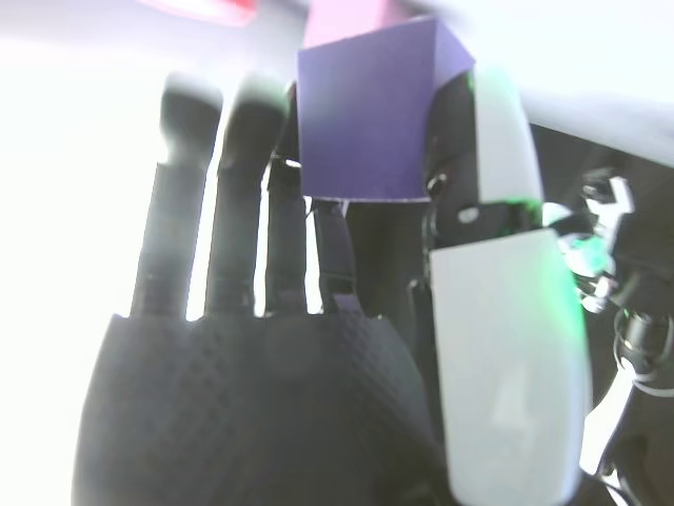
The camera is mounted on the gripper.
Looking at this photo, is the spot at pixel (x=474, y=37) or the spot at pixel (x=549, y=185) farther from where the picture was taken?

spot at pixel (x=549, y=185)

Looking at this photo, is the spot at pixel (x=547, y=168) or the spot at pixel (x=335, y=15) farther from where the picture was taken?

spot at pixel (x=547, y=168)

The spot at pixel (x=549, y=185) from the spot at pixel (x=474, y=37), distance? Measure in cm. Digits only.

58.8

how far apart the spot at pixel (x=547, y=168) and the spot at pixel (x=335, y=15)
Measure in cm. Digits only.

65.9

